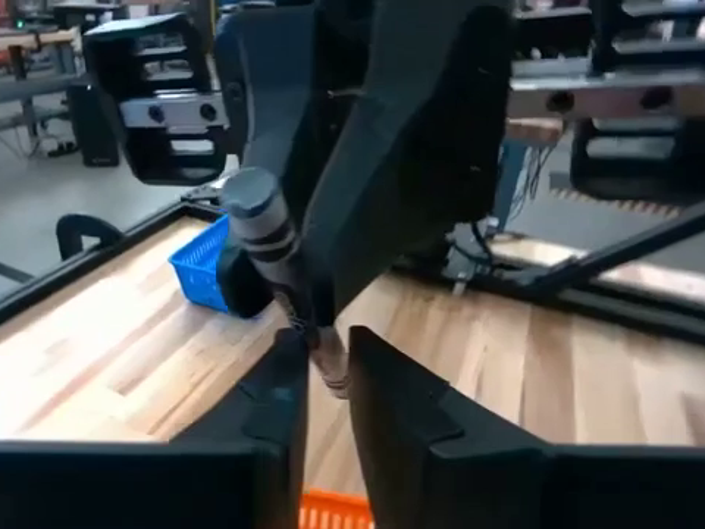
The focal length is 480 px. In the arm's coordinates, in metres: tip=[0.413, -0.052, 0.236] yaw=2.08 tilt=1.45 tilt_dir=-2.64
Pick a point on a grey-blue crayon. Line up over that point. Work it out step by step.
Grey-blue crayon: at (262, 225)
Where the gripper would land: (333, 351)
Offset right in the picture ≈ -0.016 m
Offset up in the picture ≈ -0.022 m (measured in the arm's xy plane; from this camera angle, the point appears above the landing spot)
Picture right, in the arm's axes = (cos(yaw), sin(yaw)) = (cos(2.08), sin(2.08)) = (-0.487, 0.873)
Picture up, in the arm's axes = (-sin(yaw), cos(yaw)) = (-0.873, -0.487)
Move = offset right × picture right + offset up × picture up = -0.016 × (-0.487, 0.873) + (-0.022) × (-0.873, -0.487) = (0.027, -0.003) m
Goal = tip + move = (0.413, -0.052) + (0.027, -0.003) = (0.440, -0.055) m
Length of the move = √(0.027² + (-0.003)²) = 0.027 m
Lined up before the move (within 0.02 m)? 0.027 ≥ 0.02, so no
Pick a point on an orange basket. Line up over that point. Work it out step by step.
Orange basket: at (331, 507)
Where the gripper would land: (333, 351)
Offset right in the picture ≈ 0.025 m
Offset up in the picture ≈ 0.097 m (measured in the arm's xy plane; from this camera angle, the point appears below the landing spot)
Picture right, in the arm's axes = (cos(yaw), sin(yaw)) = (cos(2.08), sin(2.08)) = (-0.487, 0.873)
Picture up, in the arm's axes = (-sin(yaw), cos(yaw)) = (-0.873, -0.487)
Move = offset right × picture right + offset up × picture up = 0.025 × (-0.487, 0.873) + 0.097 × (-0.873, -0.487) = (-0.097, -0.025) m
Goal = tip + move = (0.413, -0.052) + (-0.097, -0.025) = (0.316, -0.077) m
Length of the move = √((-0.097)² + (-0.025)²) = 0.100 m
Lined up before the move (within 0.02 m)? 0.100 ≥ 0.02, so no
